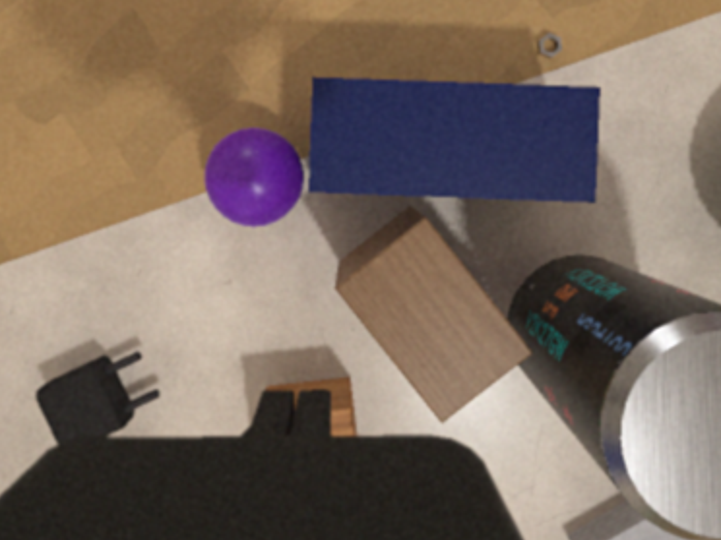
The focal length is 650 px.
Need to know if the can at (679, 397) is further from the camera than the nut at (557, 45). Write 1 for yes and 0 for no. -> 0
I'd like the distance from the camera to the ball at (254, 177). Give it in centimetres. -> The distance between the lens and the ball at (254, 177) is 25.7 cm.
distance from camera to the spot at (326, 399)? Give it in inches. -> The depth of the spot at (326, 399) is 6.0 in.
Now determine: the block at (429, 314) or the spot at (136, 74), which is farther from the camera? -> Between the block at (429, 314) and the spot at (136, 74), the more distant from the lens is the spot at (136, 74).
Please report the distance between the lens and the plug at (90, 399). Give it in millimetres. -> Along the camera's viewing axis, the plug at (90, 399) is 294 mm out.
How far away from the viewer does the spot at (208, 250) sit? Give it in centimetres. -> The spot at (208, 250) lies at roughly 30.4 cm from the camera.
